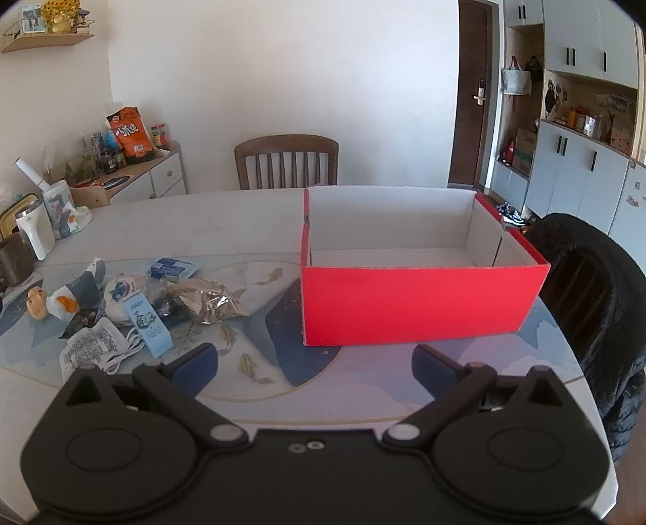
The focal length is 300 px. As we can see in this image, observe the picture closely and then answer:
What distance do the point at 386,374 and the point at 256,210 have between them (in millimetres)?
458

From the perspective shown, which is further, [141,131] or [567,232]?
[141,131]

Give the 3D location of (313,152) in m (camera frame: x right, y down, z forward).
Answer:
(-0.015, -0.528, 1.214)

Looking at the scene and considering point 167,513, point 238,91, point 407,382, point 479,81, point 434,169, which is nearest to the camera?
point 167,513

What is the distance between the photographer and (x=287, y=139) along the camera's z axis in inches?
47.16

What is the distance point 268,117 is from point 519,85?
2.553 m

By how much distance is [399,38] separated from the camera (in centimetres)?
94.4

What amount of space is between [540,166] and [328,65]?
197.7 cm

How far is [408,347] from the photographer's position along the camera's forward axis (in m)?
0.323

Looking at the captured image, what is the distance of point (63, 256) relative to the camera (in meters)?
0.516

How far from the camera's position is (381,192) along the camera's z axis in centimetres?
43.3

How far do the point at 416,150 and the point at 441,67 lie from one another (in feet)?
1.405

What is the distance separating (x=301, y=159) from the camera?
1279mm

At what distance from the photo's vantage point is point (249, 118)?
117.6 cm

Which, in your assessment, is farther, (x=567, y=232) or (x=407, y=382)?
(x=567, y=232)

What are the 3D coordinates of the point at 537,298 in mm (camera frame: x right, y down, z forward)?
(342, 36, 374)

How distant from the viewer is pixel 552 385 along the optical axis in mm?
62

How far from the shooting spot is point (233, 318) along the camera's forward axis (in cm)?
36.8

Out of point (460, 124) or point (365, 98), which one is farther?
point (460, 124)

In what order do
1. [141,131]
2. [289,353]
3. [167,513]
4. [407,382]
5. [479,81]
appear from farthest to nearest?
[479,81] → [141,131] → [289,353] → [407,382] → [167,513]

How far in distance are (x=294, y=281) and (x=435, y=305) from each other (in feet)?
0.680

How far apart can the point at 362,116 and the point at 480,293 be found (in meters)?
1.149

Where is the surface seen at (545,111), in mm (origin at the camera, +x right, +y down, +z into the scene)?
(1893, -1360, 1661)
